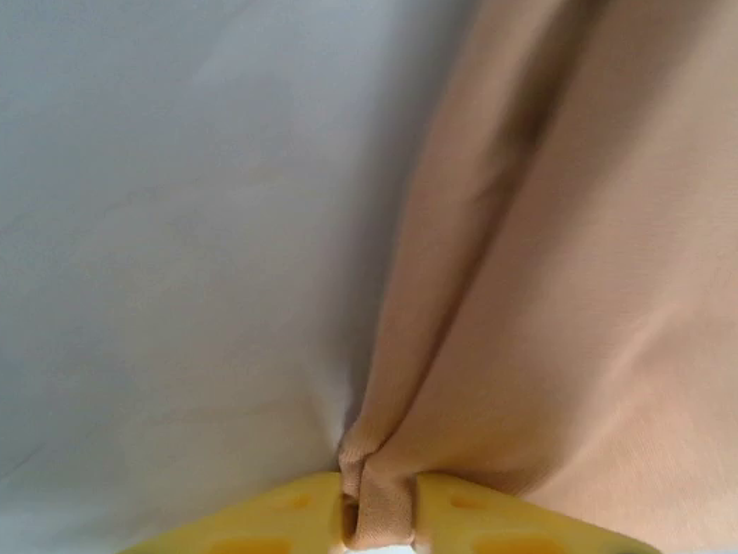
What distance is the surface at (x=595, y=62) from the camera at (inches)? About 2.6 in from the camera.
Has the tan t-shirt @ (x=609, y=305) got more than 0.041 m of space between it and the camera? yes
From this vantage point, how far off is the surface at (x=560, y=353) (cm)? The depth is 8.3 cm.
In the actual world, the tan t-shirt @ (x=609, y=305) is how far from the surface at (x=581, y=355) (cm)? Just about 0.9 cm.
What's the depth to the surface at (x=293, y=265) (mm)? Roughly 67 mm.
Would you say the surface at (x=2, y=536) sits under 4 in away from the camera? yes
